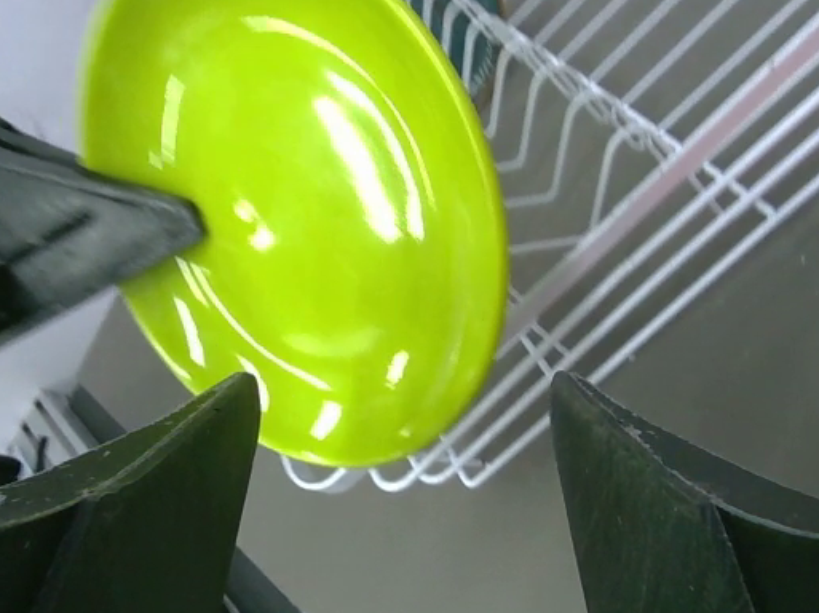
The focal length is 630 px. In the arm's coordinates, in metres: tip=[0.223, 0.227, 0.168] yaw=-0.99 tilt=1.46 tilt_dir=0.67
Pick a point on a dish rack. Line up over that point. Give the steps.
Dish rack: at (701, 64)
Going straight down, the gripper lands at: (444, 406)
Error right in the image ≈ 0.074 m
Error up in the image ≈ 0.207 m
Image right, in the arm's axes = (cos(yaw), sin(yaw)) = (cos(-0.99), sin(-0.99)) = (0.549, -0.836)
Image up, in the arm's axes = (-sin(yaw), cos(yaw)) = (0.836, 0.549)
Move = error right · image right + error up · image up = 0.074 · (0.549, -0.836) + 0.207 · (0.836, 0.549) = (0.214, 0.052) m
New position = tip + move = (0.223, 0.227) + (0.214, 0.052) = (0.437, 0.279) m
Distance to move = √(0.214² + 0.052²) = 0.220 m
Lined up before the move (within 0.02 m)? 0.220 ≥ 0.02, so no
